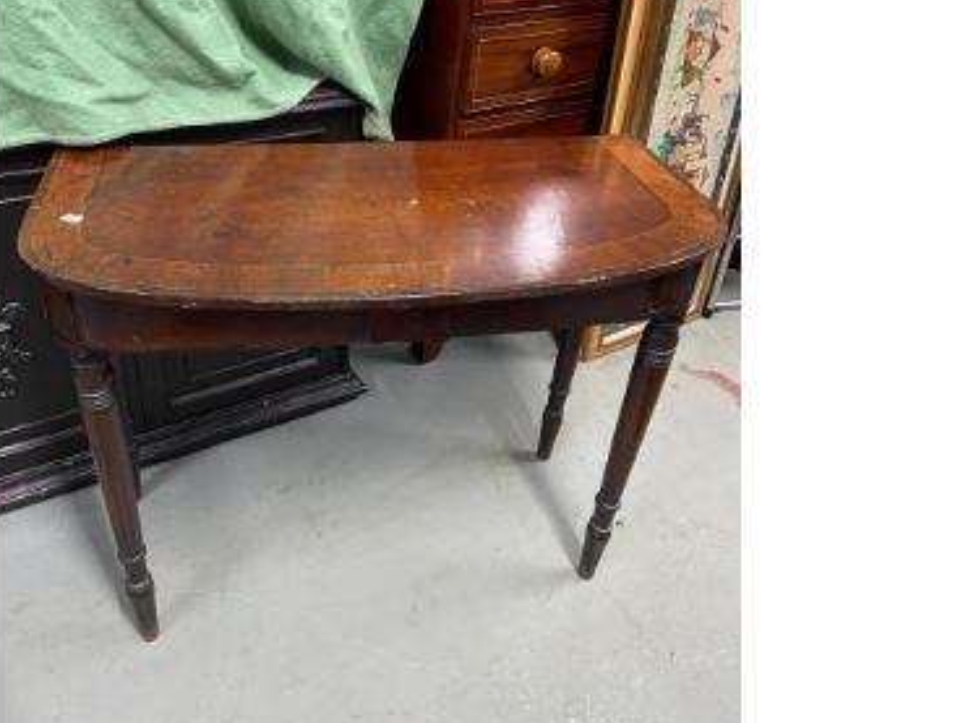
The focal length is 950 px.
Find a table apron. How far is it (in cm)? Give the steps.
Pixel: (351, 322)
Edges: (53, 327), (685, 301)
Size in pixels = sqrt((685 - 53)**2 + (327 - 301)**2) = 633 px
Physical size ~ 77.6 cm
Depth = focal length * physical size / size in pixels = 950 * 77.6 / 633 = 116.5 cm
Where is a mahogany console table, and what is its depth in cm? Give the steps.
Pixel: (358, 270)
Edges: (45, 285), (718, 244)
Size in pixels = sqrt((718 - 45)**2 + (285 - 244)**2) = 674 px
Physical size ~ 87.2 cm
Depth = focal length * physical size / size in pixels = 950 * 87.2 / 674 = 122.9 cm
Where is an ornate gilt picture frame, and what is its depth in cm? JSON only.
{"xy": [682, 61], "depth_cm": 189.9}
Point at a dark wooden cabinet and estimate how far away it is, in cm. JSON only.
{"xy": [147, 379], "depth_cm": 179.5}
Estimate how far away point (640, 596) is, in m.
1.676
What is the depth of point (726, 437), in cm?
204.8
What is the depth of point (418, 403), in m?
2.102
